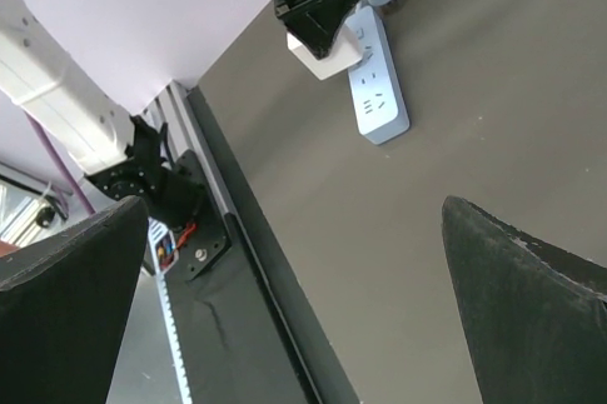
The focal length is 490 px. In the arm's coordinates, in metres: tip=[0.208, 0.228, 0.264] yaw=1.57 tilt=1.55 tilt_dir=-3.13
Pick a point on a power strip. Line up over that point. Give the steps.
Power strip: pixel (379, 108)
Where the gripper would land: (534, 372)
Gap right in the image ≈ -0.067 m
Gap up in the image ≈ 0.238 m
Image right, in the arm's axes = (cos(yaw), sin(yaw)) = (cos(1.57), sin(1.57)) = (0.001, 1.000)
Image up, in the arm's axes = (-sin(yaw), cos(yaw)) = (-1.000, 0.001)
Move = gap right × image right + gap up × image up = -0.067 × (0.001, 1.000) + 0.238 × (-1.000, 0.001) = (-0.238, -0.067) m
Goal = tip + move = (0.208, 0.228) + (-0.238, -0.067) = (-0.030, 0.161) m
Length of the move = √((-0.238)² + (-0.067)²) = 0.247 m
Lined up to begin with (within 0.02 m)? 0.247 ≥ 0.02, so no
